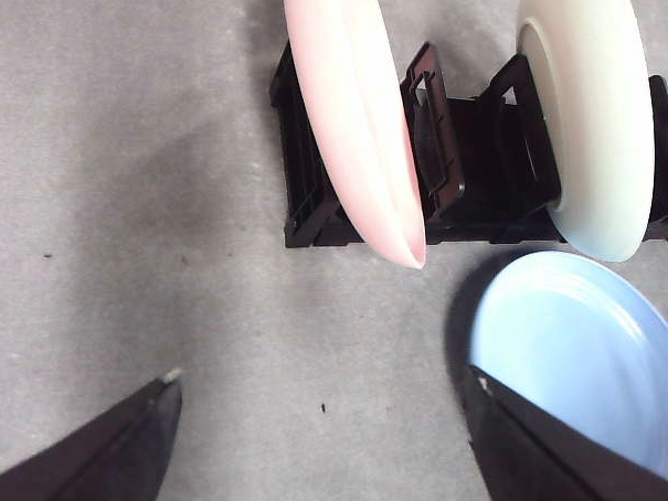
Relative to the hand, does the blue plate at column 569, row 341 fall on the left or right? From what I can see, right.
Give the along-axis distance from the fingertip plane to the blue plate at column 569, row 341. 22.6 cm or so.
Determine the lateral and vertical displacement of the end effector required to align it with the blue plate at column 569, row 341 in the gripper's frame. It's 18.2 cm to the right and 11.5 cm down.
